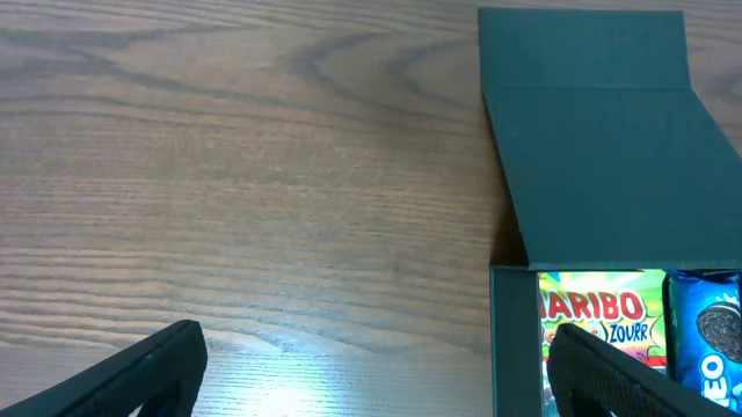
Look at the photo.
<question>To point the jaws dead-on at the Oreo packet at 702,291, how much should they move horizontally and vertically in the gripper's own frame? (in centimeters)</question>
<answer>Move the gripper 25.3 centimeters to the right and 11.2 centimeters down.</answer>
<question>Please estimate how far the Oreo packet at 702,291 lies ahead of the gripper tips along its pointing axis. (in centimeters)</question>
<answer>Approx. 16.1 centimeters.</answer>
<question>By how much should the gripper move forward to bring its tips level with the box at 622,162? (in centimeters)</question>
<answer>The box at 622,162 is 21.6 centimeters ahead.</answer>
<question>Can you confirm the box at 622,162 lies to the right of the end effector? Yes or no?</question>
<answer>yes</answer>
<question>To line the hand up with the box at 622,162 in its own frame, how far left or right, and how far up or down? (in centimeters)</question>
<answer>In the tool frame, pointing the fingers straight at the box at 622,162 calls for a shift of 19.9 centimeters to the right and 2.6 centimeters down.</answer>
